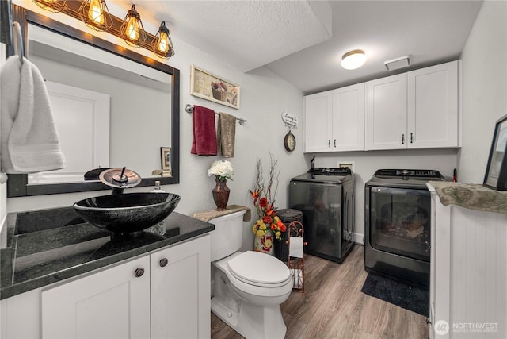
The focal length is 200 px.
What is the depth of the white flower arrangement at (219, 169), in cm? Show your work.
Endpoints: (207, 170), (234, 170)
Real span ≈ 22.8 cm
Span in the image = 234 - 207 = 27 px
Distance = focal length × real span / span in the image = 200 × 22.8 / 27 = 168.9 cm
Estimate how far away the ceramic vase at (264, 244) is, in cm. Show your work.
Endpoints: (270, 231), (270, 254)
Real span ≈ 24.4 cm
Span in the image = 254 - 231 = 23 px
Distance = focal length × real span / span in the image = 200 × 24.4 / 23 = 212.2 cm
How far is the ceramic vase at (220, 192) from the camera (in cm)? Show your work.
Endpoints: (224, 177), (217, 209)
Real span ≈ 28.5 cm
Span in the image = √((224 - 217)² + (209 - 177)²) = 33 px
Distance = focal length × real span / span in the image = 200 × 28.5 / 33 = 172.7 cm
